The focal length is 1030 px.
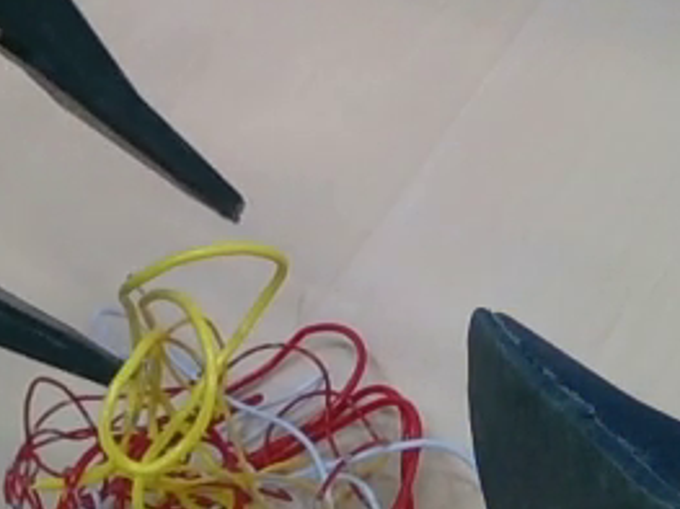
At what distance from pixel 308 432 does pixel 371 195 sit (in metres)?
0.101

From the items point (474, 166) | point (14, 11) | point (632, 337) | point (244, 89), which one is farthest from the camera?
point (244, 89)

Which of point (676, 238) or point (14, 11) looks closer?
point (14, 11)

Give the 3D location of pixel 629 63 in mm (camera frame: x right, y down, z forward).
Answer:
(103, -68, 370)

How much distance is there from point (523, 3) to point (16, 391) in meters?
0.250

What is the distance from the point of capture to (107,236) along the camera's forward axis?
42.0 cm

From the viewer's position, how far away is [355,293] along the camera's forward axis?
13.91 inches

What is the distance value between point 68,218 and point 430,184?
16.5 cm

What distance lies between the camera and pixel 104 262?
0.412 m

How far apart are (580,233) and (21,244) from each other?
240mm

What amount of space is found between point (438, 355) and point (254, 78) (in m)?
0.176

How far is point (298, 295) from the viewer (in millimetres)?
363

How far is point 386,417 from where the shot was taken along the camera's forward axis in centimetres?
31.9

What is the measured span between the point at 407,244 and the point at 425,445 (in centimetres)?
8.0

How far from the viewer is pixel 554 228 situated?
0.339 metres

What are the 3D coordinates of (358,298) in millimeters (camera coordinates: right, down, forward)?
(6, 15, 352)

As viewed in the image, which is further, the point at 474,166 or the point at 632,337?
the point at 474,166

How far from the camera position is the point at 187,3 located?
1.654 feet

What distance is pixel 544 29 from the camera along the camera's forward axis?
39.6 centimetres

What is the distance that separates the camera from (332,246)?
1.216 ft

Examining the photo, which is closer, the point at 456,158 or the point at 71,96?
the point at 71,96

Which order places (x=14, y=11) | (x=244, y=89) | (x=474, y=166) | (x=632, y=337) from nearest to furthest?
1. (x=14, y=11)
2. (x=632, y=337)
3. (x=474, y=166)
4. (x=244, y=89)

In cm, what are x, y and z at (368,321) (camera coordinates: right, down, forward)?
(0.9, 2.2, 34.5)
